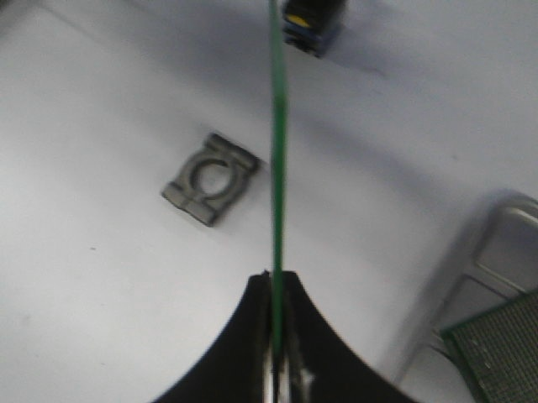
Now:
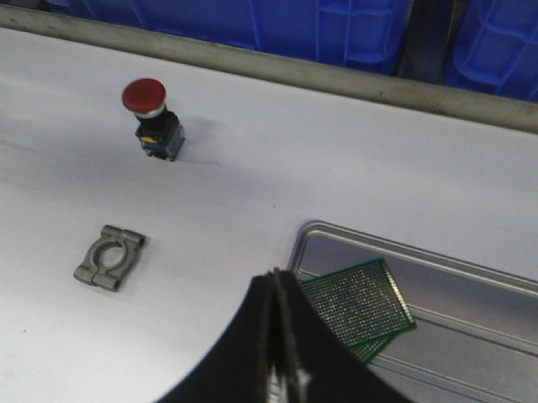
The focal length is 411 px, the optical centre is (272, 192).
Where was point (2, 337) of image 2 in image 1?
[69, 248]
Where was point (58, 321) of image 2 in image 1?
[136, 246]
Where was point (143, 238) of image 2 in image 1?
[257, 162]
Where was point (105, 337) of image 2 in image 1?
[191, 286]
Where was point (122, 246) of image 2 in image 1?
[228, 167]
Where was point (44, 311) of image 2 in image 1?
[121, 229]
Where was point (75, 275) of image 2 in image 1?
[163, 194]
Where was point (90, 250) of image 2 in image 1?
[187, 164]
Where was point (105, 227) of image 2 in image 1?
[212, 136]
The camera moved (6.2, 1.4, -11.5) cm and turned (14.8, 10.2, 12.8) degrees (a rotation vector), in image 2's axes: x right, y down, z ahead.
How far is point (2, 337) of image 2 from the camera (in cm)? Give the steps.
Same point in image 1: (69, 248)
Lens distortion: small
Corrected for the turn = (69, 248) rotated by (-14.8, -10.2, -12.8) degrees = (-22, 441)
Parallax in y = 441 − 337 = 104 px
Pixels from centre = 441 − 192 = 249 px
Depth = (focal length × move down − pixels from centre × move ahead) / parallax = (411 × 1.4 − 249 × (-11.5)) / 104 = (575.4 − (-2863.5)) / 104 = 3438.9 / 104 = 33.1 cm
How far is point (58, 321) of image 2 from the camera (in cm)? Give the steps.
Same point in image 1: (136, 246)
Lens distortion: small
Corrected for the turn = (136, 246) rotated by (-14.8, -10.2, -12.8) degrees = (65, 413)
Parallax in y = 413 − 321 = 92 px
Pixels from centre = 413 − 192 = 221 px
Depth = (focal length × move down − pixels from centre × move ahead) / parallax = (411 × 1.4 − 221 × (-11.5)) / 92 = (575.4 − (-2541.5)) / 92 = 3116.9 / 92 = 33.9 cm
